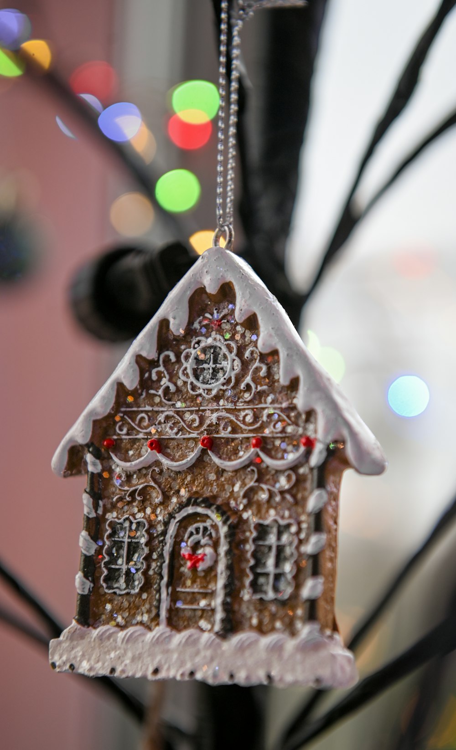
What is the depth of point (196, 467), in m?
0.27
